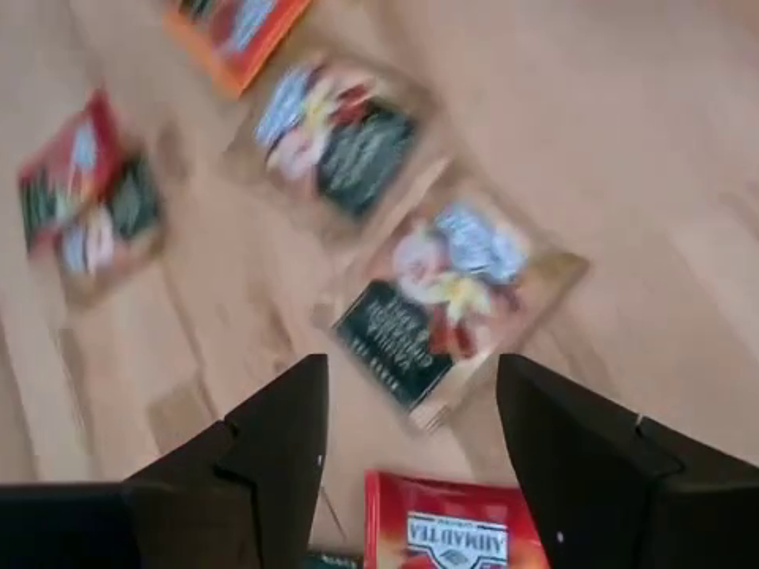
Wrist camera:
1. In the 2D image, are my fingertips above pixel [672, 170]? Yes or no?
No.
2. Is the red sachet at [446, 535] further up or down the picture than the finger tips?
In the picture, the red sachet at [446, 535] appears further down.
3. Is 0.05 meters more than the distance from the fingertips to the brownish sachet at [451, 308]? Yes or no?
no
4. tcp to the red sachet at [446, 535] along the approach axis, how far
Approx. 1.1 inches.
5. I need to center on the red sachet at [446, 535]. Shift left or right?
Should be right.
